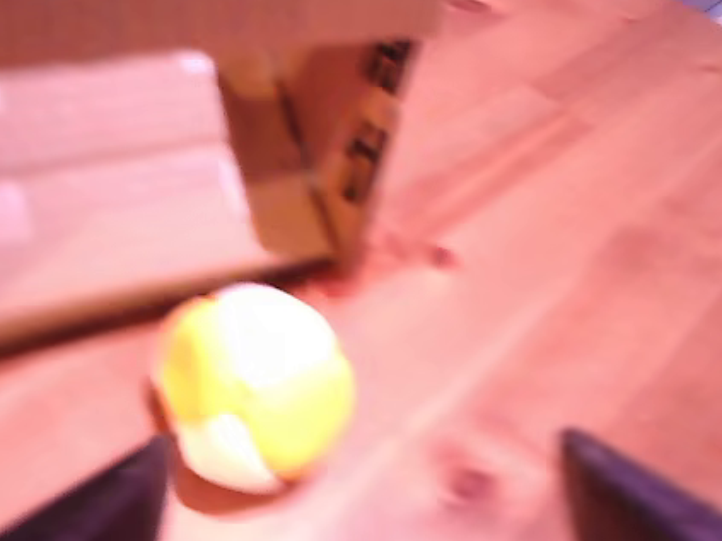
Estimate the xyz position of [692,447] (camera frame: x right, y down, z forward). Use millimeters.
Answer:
(115, 62, 274)

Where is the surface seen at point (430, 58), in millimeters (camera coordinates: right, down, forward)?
(38, -115, 424)

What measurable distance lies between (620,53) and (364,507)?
1.155 ft

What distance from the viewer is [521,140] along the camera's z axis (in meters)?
0.386

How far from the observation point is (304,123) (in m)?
0.288

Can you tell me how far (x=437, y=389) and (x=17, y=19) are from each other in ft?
0.566

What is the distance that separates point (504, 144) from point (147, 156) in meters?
0.185

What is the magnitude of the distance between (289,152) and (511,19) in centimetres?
24.5

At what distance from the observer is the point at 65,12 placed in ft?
0.558

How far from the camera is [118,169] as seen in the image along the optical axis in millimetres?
262

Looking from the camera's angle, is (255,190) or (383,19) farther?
(255,190)

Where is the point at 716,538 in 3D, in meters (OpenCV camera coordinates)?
(0.041, 0.031, 0.090)

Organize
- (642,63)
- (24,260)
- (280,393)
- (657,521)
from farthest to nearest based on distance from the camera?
(642,63), (24,260), (280,393), (657,521)

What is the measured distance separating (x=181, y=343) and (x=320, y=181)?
0.318ft

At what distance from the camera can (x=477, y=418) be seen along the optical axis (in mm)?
263

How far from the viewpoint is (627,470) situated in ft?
0.364

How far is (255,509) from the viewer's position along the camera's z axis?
223 mm

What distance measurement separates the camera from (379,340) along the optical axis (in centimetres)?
27.8

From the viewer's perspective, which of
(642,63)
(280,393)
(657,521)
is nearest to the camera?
(657,521)

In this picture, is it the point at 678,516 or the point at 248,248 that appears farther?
the point at 248,248

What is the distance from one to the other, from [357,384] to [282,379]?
0.059 meters

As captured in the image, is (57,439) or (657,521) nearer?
(657,521)

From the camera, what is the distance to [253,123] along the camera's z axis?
0.946 feet
